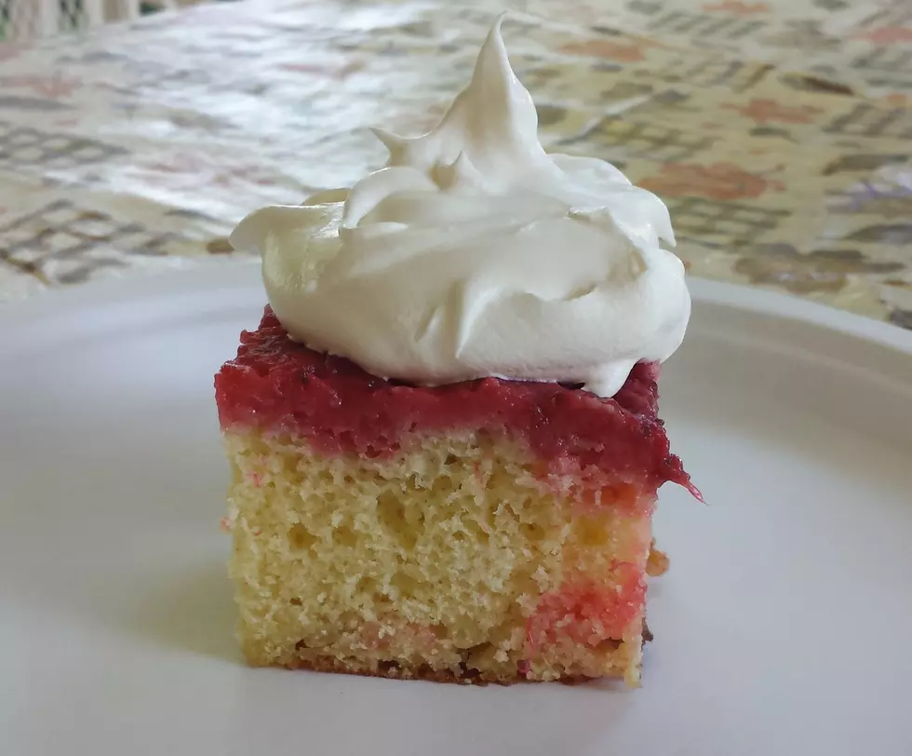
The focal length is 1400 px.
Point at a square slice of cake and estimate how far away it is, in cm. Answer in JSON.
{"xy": [439, 517], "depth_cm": 19.9}
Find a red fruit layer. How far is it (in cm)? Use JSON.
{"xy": [472, 404], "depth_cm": 19.0}
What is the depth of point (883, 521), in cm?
23.0
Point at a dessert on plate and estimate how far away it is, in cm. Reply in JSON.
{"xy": [453, 411], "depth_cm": 19.1}
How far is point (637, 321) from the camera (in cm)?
19.2
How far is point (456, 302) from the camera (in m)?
0.188
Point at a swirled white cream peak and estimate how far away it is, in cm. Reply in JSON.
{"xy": [480, 257], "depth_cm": 19.1}
